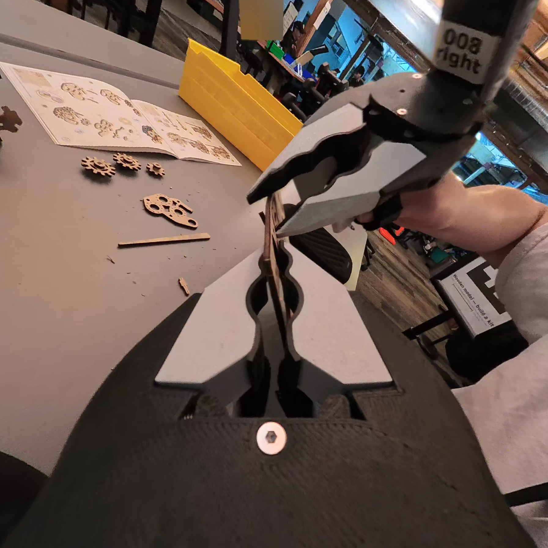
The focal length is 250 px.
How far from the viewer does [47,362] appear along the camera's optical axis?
15.4 cm

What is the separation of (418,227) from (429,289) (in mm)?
3712

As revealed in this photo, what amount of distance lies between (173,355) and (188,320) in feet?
0.046

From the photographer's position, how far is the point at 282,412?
224mm

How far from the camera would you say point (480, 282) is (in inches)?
26.45

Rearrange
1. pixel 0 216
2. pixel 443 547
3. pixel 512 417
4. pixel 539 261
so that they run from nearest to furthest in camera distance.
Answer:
pixel 443 547 → pixel 0 216 → pixel 512 417 → pixel 539 261

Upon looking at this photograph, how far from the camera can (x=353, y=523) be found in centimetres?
4.1

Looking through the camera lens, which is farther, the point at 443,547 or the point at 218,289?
the point at 218,289

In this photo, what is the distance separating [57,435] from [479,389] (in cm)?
37.9

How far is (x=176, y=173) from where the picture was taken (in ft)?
1.156

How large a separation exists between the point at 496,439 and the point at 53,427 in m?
0.345

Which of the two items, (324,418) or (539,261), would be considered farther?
(539,261)

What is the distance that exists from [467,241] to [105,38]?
75.7 cm

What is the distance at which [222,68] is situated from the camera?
23.42 inches

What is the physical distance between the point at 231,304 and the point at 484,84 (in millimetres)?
207

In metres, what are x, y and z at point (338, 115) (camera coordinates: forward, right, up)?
(0.167, 0.045, 0.111)

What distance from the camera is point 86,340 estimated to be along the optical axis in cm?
17.2

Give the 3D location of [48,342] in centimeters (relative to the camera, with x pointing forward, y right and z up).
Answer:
(16.0, -14.3, -4.3)

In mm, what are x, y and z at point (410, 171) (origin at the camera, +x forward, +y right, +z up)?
(142, 81, 61)

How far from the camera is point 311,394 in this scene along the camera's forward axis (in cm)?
7.3

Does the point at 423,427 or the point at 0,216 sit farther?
the point at 0,216

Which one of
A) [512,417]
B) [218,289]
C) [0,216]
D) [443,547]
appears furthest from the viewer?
[512,417]

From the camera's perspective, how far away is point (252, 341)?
3.00 inches
